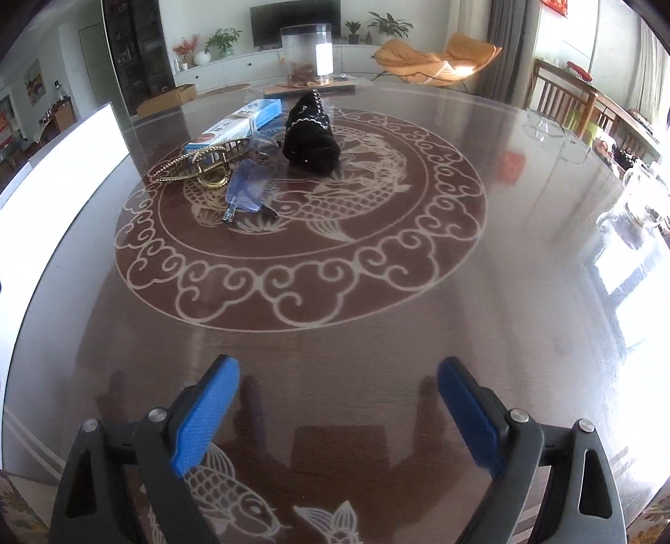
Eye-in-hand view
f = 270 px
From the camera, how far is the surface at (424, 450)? 0.098 metres.
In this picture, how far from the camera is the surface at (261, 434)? 0.105 metres.
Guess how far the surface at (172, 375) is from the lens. 0.120 metres.
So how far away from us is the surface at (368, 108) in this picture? 0.332 metres.
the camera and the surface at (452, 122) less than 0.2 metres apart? No.
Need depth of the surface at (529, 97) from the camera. 1.447 metres.
